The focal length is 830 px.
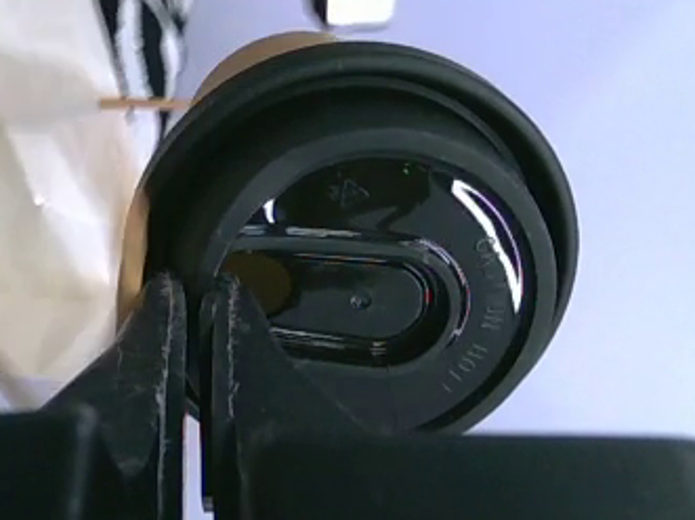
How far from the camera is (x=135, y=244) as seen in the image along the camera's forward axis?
0.150 meters

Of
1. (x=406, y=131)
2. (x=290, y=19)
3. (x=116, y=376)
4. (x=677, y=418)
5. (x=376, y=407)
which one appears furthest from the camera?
(x=290, y=19)

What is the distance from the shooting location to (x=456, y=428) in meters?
0.170

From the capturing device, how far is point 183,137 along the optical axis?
14.2 centimetres

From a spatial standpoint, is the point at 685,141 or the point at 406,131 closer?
the point at 406,131

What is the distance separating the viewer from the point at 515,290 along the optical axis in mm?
159

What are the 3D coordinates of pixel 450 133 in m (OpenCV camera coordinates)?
(0.017, -0.022, 0.145)

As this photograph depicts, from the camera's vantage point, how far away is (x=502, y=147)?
0.157 metres

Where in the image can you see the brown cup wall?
(223, 76)

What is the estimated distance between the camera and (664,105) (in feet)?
2.116

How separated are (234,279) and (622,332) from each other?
54.7 centimetres

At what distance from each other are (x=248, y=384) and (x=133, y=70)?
1.744 feet

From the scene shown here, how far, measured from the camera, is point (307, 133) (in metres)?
0.138

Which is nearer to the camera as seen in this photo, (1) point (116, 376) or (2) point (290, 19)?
(1) point (116, 376)

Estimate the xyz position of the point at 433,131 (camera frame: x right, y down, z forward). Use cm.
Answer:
(1.4, -2.2, 14.3)

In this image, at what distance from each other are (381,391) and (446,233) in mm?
34

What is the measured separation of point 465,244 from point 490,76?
0.546 meters

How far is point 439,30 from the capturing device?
2.239 feet
